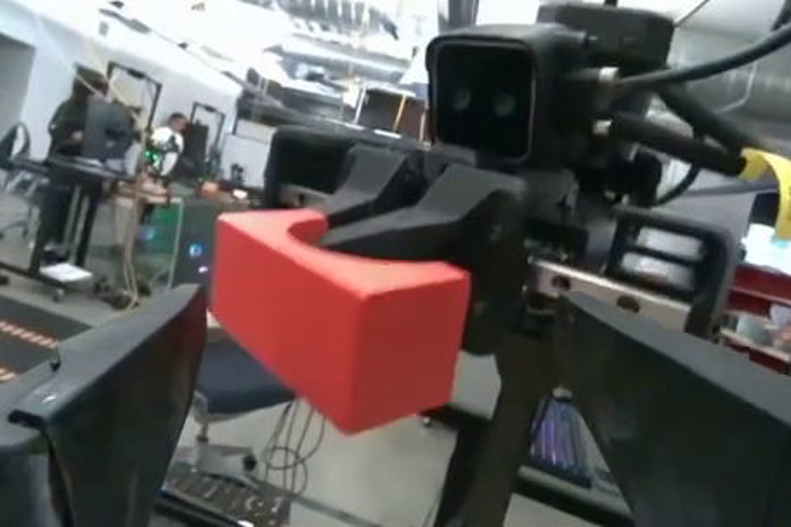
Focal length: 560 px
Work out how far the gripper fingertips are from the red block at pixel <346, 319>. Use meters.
0.010
